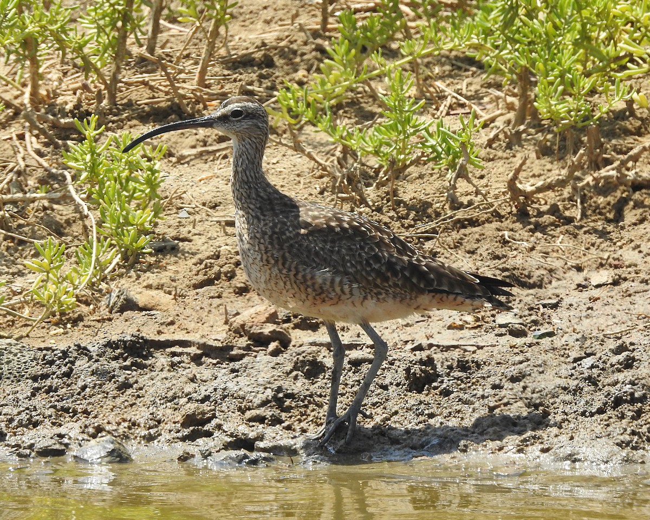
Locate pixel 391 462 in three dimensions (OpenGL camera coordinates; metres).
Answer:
(0.43, -1.32, -12.75)

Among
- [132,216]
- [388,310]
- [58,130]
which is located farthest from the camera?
[58,130]

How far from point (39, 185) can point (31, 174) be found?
0.37 metres

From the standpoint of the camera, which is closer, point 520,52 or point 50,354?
point 50,354

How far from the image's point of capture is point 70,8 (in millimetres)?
18844

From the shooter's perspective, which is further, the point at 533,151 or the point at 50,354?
the point at 533,151

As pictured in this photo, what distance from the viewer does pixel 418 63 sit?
22.0m

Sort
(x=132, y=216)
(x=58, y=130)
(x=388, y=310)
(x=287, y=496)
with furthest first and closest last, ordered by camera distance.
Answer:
(x=58, y=130), (x=132, y=216), (x=388, y=310), (x=287, y=496)

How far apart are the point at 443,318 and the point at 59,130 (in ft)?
20.3

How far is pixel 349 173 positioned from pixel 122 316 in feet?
11.6

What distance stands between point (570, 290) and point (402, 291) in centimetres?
285

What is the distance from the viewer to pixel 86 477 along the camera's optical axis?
12.5 m

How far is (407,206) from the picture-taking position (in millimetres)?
18562

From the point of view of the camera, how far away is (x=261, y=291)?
1352cm

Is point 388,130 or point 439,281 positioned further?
point 388,130

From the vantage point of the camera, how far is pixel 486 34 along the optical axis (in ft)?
61.2

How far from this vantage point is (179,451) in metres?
13.2

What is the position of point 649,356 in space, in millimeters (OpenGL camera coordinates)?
(2205, -657, -13273)

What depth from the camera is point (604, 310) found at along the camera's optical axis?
15289 mm

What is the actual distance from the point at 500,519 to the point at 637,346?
11.2 ft

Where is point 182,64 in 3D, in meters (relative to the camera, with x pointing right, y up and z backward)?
(-1.62, 2.23, -22.25)

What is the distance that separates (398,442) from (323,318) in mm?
1151

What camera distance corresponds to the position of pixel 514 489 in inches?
456
